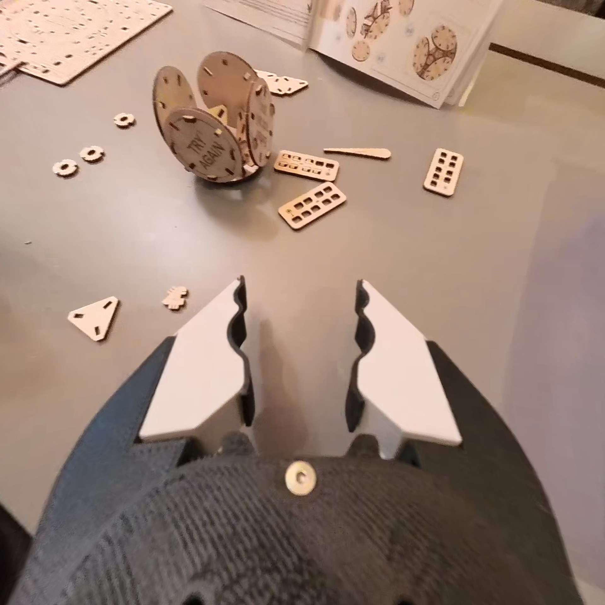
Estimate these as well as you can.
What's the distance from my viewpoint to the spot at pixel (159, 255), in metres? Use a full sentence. Looking through the camera, the spot at pixel (159, 255) is about 0.184 metres away.
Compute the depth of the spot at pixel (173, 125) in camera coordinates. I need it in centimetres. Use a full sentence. The estimated depth of the spot at pixel (173, 125) from the camera is 16.3 centimetres.
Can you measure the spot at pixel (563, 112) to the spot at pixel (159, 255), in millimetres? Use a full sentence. In the real scene, the spot at pixel (563, 112) and the spot at pixel (159, 255) are separated by 419 millimetres, point to point.
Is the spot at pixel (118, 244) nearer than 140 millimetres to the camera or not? No
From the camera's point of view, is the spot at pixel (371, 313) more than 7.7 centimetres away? Yes
